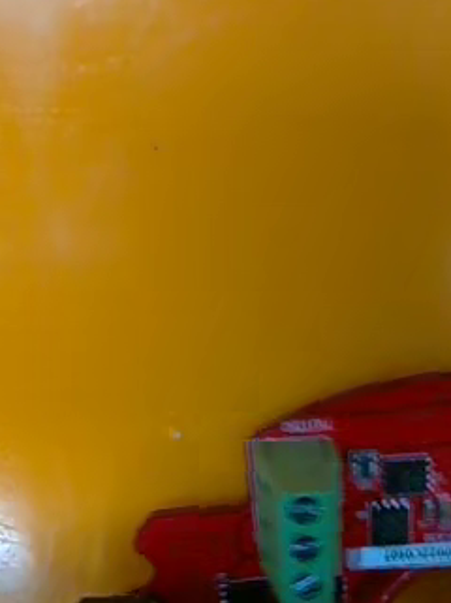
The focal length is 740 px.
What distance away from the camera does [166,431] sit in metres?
0.101

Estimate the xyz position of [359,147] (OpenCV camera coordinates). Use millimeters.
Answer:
(16, -19, 89)

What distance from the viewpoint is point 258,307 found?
9.5 cm

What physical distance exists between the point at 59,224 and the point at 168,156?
16 mm

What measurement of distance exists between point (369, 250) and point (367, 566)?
45 millimetres

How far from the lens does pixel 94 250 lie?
0.299 ft

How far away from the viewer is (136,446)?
0.333 ft

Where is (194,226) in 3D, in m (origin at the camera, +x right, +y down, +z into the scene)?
(-0.004, -0.009, 0.091)

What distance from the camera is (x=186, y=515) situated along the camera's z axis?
105 millimetres

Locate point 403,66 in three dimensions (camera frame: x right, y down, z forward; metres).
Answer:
(0.021, -0.027, 0.086)

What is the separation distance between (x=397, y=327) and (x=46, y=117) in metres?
0.052

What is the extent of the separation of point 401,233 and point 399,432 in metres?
0.027

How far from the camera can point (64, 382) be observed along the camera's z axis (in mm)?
97

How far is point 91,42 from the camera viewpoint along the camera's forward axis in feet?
0.269

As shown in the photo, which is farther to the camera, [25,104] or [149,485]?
[149,485]

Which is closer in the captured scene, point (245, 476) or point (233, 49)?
point (233, 49)

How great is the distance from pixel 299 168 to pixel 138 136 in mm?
20

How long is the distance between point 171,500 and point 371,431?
0.029m

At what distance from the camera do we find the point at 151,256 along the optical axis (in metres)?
0.092

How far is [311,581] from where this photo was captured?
9.8 cm
